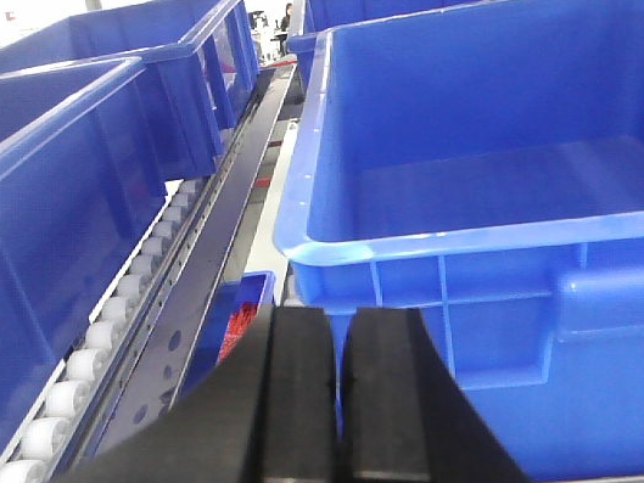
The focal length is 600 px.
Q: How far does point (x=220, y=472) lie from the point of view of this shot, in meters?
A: 0.070 meters
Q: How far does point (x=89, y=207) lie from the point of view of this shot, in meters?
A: 0.532 meters
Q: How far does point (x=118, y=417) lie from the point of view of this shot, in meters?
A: 0.401 meters
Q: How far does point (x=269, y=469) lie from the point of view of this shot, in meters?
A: 0.080 meters
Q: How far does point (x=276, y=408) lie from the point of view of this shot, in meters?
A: 0.091 meters
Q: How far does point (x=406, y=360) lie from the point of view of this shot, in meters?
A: 0.098 meters
